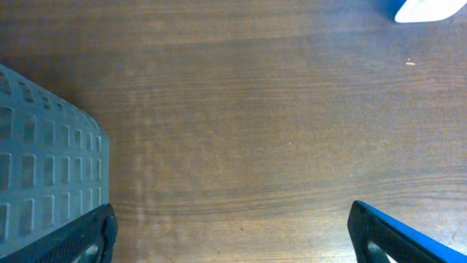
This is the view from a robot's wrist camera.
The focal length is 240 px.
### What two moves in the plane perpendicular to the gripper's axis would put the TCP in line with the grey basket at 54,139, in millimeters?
Move 170 millimeters to the left and 32 millimeters down.

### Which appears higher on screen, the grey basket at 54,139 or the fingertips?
In the camera image, the grey basket at 54,139 appears higher than the fingertips.

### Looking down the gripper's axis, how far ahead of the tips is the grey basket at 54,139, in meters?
0.124 meters in the pointing direction.

